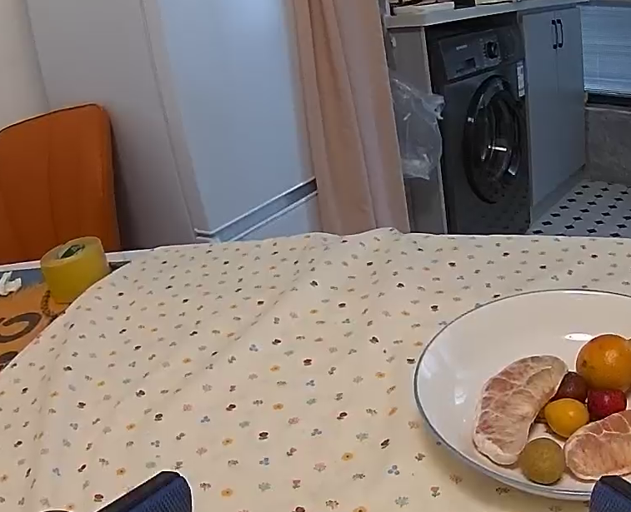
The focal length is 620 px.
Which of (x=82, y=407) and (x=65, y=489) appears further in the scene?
(x=82, y=407)

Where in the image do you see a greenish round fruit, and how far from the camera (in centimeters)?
(540,460), 31.2 centimeters

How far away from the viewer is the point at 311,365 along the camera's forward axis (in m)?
0.49

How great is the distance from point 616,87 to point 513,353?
269.0 centimetres

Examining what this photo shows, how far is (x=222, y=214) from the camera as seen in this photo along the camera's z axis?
1265 mm

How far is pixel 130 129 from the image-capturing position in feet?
4.14

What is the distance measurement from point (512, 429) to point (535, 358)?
63 mm

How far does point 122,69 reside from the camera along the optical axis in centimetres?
120.5

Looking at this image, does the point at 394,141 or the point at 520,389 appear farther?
the point at 394,141

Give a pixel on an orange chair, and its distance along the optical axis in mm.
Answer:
(44,180), 1300 mm

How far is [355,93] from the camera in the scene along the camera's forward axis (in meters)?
1.42

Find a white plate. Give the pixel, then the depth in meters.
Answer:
(569,313), 0.435 meters

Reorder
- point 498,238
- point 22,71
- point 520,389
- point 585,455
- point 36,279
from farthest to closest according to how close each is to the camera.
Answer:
point 22,71, point 36,279, point 498,238, point 520,389, point 585,455

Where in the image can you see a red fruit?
[606, 400]

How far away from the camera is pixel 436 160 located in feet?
5.74

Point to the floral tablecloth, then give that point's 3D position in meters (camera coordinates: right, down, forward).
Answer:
(286, 380), at (-0.023, 0.096, 0.477)

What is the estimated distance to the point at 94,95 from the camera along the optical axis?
51.26 inches

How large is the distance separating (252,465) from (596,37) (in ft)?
9.35

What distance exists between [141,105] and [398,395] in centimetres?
97.6

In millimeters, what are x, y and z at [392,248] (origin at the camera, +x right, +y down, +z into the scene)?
(80, -8, 651)

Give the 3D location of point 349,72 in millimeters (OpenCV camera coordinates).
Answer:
(71, -426, 1392)

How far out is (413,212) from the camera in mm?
1789
